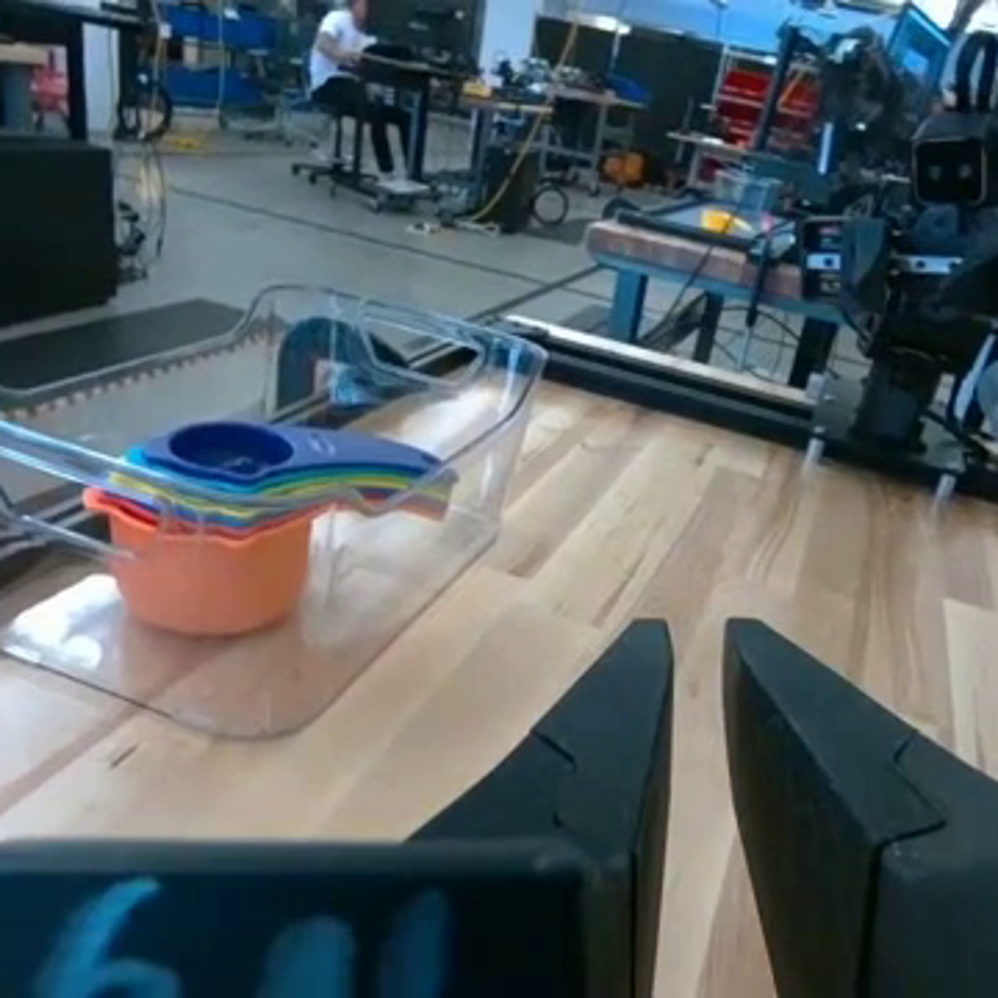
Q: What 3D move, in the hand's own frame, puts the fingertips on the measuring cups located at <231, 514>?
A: 6.4 inches left; 2.6 inches down; 8.9 inches forward
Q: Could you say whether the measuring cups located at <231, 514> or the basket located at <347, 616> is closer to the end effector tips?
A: measuring cups
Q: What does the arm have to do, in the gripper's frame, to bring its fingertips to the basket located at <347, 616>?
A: 5.5 inches left; 5.3 inches down; 11.0 inches forward
